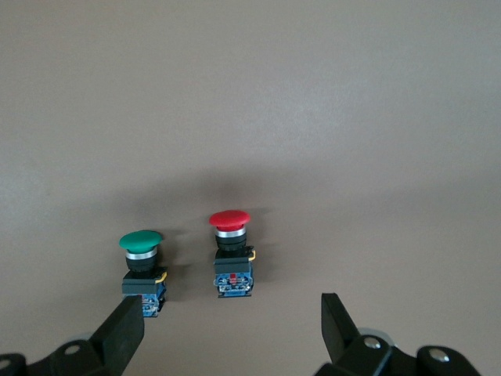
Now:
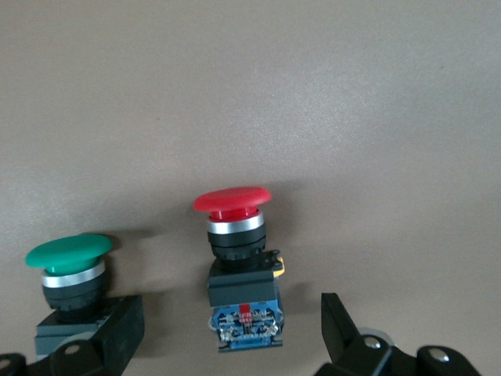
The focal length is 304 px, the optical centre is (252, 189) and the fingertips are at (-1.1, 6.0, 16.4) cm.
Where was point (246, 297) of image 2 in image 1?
[234, 270]
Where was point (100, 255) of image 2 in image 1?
[156, 245]
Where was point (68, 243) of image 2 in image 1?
[139, 236]
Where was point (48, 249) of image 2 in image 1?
[129, 238]
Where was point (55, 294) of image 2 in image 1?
[132, 263]
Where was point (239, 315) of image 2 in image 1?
[229, 279]
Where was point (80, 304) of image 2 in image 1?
[145, 269]
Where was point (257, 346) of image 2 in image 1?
[238, 295]
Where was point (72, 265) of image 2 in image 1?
[142, 249]
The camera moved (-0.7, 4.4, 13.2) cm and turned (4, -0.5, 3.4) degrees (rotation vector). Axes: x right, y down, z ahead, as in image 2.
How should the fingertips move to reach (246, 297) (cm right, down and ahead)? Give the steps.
Same point in image 1: (234, 270)
Lens distortion: small
Corrected for the turn = (234, 270) rotated by (-4, 0.5, -3.4) degrees = (242, 294)
Shift in x = 242 − 246 = -4 px, too small to triangulate
Depth by eye ≈ 15.1 cm
Right of the camera = (x − centre x) × depth / focal length = (246 − 252) × 15.1 / 304 = -0.3 cm
Down from the camera = (y − centre y) × depth / focal length = (297 − 189) × 15.1 / 304 = 5.4 cm
From the fingertips = (right, down, depth) − fingertips = (-0.3, 5.4, 15.1) − (-1.1, 6.0, 16.4) = (0.8, -0.6, -1.3) cm
Between the fingers? yes
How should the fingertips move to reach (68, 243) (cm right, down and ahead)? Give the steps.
Same point in image 1: (139, 236)
Lens distortion: small
Corrected for the turn = (139, 236) rotated by (-4, 0.5, -3.4) degrees = (144, 264)
Shift in x = 144 − 68 = 76 px
Pixels from centre = 144 − 252 = -108 px
Depth = (focal length × move right − pixels from centre × move ahead) / shift = (304 × (-0.7) − (-108) × 13.2) / 76 = (-212.8 − (-1425.6)) / 76 = 1212.8 / 76 = 16.0 cm
Right of the camera = (x − centre x) × depth / focal length = (68 − 252) × 16.0 / 304 = -9.7 cm
Down from the camera = (y − centre y) × depth / focal length = (243 − 189) × 16.0 / 304 = 2.8 cm
From the fingertips = (right, down, depth) − fingertips = (-9.7, 2.8, 16.0) − (-1.1, 6.0, 16.4) = (-8.6, -3.2, -0.4) cm
Between the fingers? no
